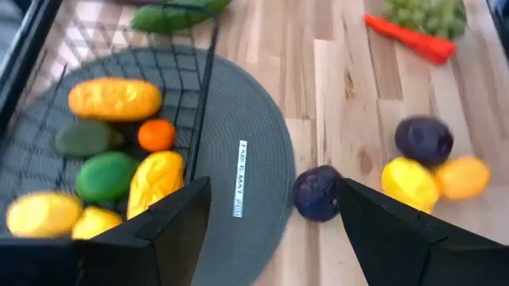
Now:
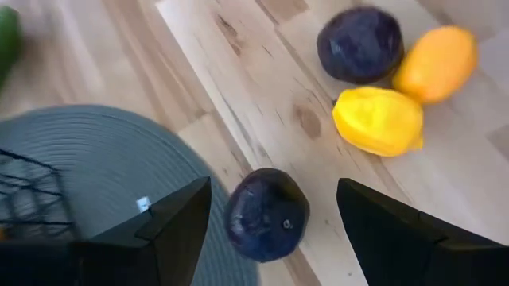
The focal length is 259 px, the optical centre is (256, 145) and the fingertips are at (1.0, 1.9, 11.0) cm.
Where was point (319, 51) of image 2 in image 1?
[398, 128]
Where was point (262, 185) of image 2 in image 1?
[333, 174]
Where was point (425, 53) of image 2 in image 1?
[459, 166]
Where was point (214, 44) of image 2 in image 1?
[336, 83]
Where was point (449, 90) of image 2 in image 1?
[461, 195]
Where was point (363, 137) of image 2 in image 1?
[397, 189]
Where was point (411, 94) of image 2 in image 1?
[440, 183]
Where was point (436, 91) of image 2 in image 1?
[453, 190]
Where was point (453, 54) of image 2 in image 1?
[474, 176]
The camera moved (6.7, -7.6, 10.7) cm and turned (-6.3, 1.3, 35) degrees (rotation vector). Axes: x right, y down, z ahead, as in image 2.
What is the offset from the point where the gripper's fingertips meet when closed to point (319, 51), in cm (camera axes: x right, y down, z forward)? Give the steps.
In image 1: (398, 128)
Lens distortion: small
With the camera's turn undone = (398, 128) rotated by (6.3, -1.3, -35) degrees = (351, 22)
Disparity in x = 351 − 319 = 32 px
Pixels from centre = 351 − 256 = 95 px
Depth = (focal length × move right − pixels from centre × move ahead) / disparity = (259 × 6.7 − 95 × 10.7) / 32 = (1735.3 − 1016.5) / 32 = 718.8 / 32 = 22.5 cm
Right of the camera = (x − centre x) × depth / focal length = (319 − 256) × 22.5 / 259 = 5.5 cm
Down from the camera = (y − centre y) × depth / focal length = (51 − 145) × 22.5 / 259 = -8.2 cm
Offset = (right, down, depth) − fingertips = (5.5, -8.2, 22.5) − (1.0, 1.9, 11.0) = (4.5, -10.1, 11.5) cm
Would the fingertips close on that exact spot? no
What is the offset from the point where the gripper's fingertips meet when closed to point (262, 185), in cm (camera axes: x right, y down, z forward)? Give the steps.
In image 1: (333, 174)
Lens distortion: small
With the camera's turn undone = (333, 174) rotated by (6.3, -1.3, -35) degrees = (322, 100)
Disparity in y = 100 − 185 = -85 px
Pixels from centre = 100 − 145 = -45 px
Depth = (focal length × move down − pixels from centre × move ahead) / disparity = (259 × (-7.6) − (-45) × 10.7) / (-85) = (-1968.4 − (-481.5)) / (-85) = -1486.9 / (-85) = 17.5 cm
Right of the camera = (x − centre x) × depth / focal length = (262 − 256) × 17.5 / 259 = 0.4 cm
Down from the camera = (y − centre y) × depth / focal length = (185 − 145) × 17.5 / 259 = 2.7 cm
Offset = (right, down, depth) − fingertips = (0.4, 2.7, 17.5) − (1.0, 1.9, 11.0) = (-0.6, 0.8, 6.5) cm
Would the fingertips close on that exact spot? no
